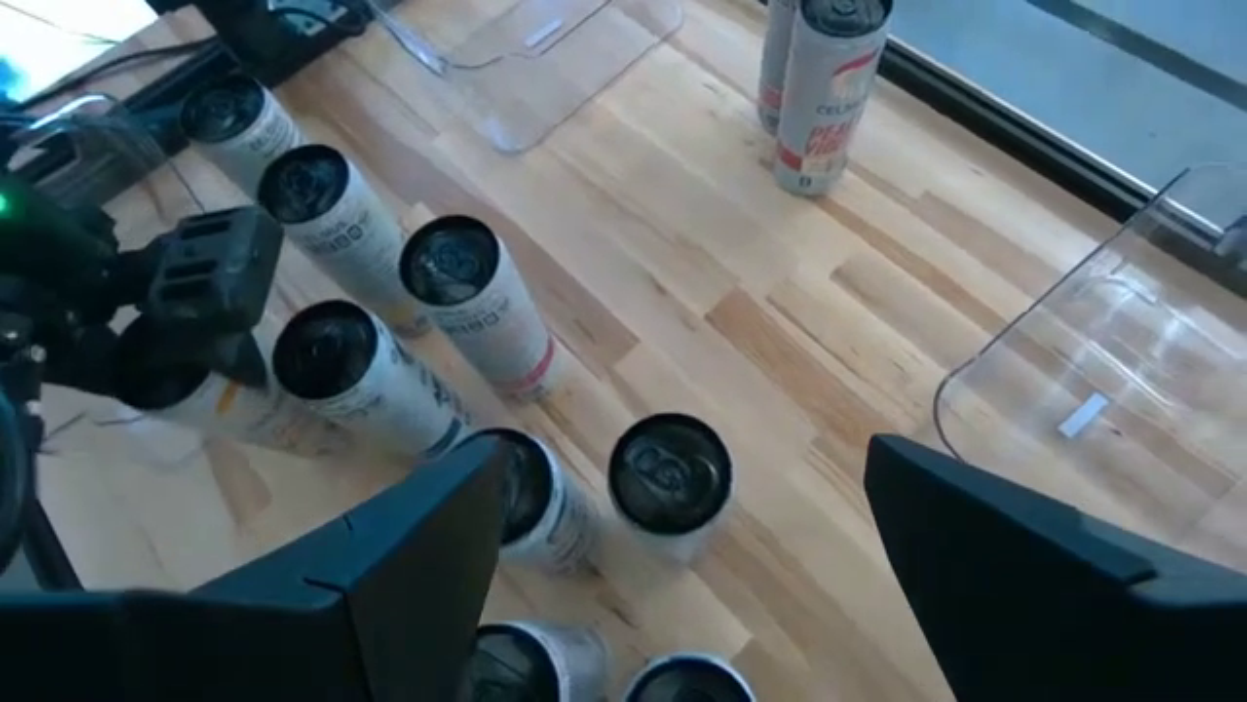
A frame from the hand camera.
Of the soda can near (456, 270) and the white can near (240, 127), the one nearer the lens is the soda can.
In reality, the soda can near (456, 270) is 2.0 inches wide.
